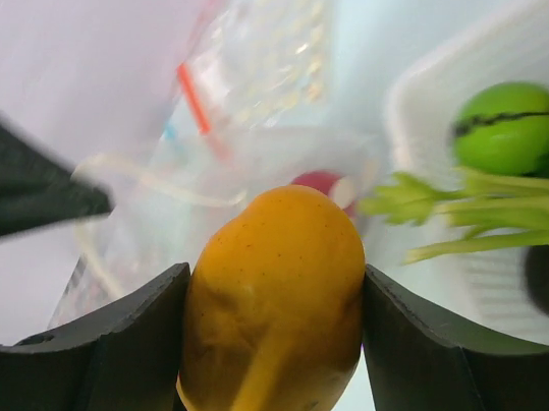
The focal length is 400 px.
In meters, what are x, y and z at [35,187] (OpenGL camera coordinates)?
(-0.135, 0.010, -0.223)

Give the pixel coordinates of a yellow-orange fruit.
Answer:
(277,305)

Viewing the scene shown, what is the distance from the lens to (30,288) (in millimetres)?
798

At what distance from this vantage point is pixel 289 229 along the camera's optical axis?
0.406ft

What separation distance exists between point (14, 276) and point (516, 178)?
0.851 m

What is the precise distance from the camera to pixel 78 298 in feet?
2.602

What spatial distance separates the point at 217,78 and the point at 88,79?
0.816ft

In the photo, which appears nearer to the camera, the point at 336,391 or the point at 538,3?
the point at 336,391

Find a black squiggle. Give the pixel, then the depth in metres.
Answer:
(524,115), 0.268 metres

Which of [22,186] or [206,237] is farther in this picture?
[206,237]

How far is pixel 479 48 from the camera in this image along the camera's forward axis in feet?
0.994

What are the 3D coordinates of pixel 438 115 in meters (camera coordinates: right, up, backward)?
(0.139, 0.076, -0.335)

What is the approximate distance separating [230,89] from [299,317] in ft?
1.808

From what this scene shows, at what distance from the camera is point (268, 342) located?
0.368ft

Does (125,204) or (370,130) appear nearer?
(370,130)

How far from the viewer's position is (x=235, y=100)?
1.981 feet

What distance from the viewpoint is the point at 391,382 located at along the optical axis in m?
0.104

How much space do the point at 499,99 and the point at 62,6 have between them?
66.6 centimetres

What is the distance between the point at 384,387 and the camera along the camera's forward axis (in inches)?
4.33
